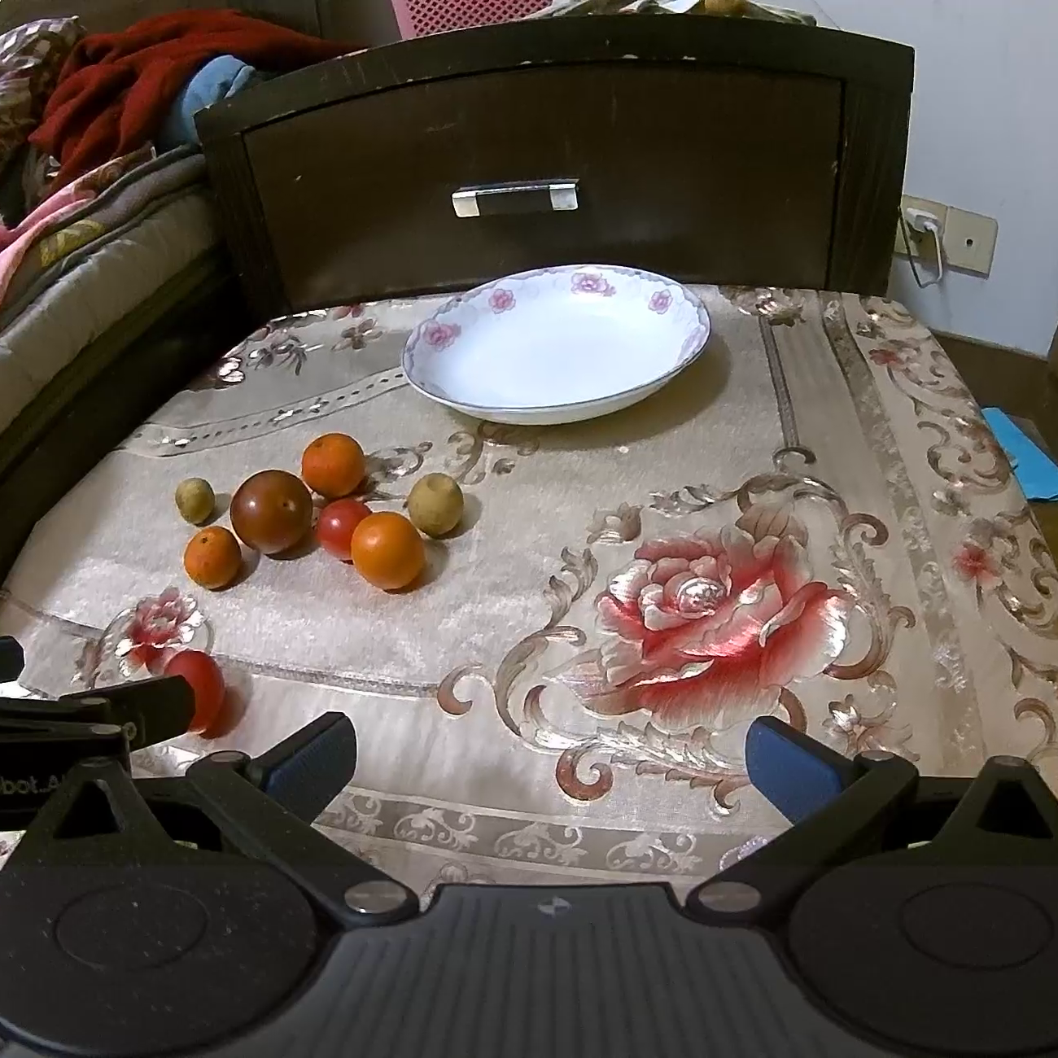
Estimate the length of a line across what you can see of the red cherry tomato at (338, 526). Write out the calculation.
Actual size ≈ 2.6 cm
Opposite edges: (328, 551), (351, 499)
Size in the image = √((351 − 328)² + (551 − 499)²) = 57 px
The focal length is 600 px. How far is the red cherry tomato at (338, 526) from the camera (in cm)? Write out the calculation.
Depth = focal length × actual size / size in the image = 600 × 2.6 / 57 = 27.4 cm
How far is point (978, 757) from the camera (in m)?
0.17
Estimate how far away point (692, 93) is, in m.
0.29
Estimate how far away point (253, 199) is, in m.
0.39
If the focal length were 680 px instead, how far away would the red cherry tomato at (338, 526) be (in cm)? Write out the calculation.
Depth = focal length × actual size / size in the image = 680 × 2.6 / 57 = 31.0 cm
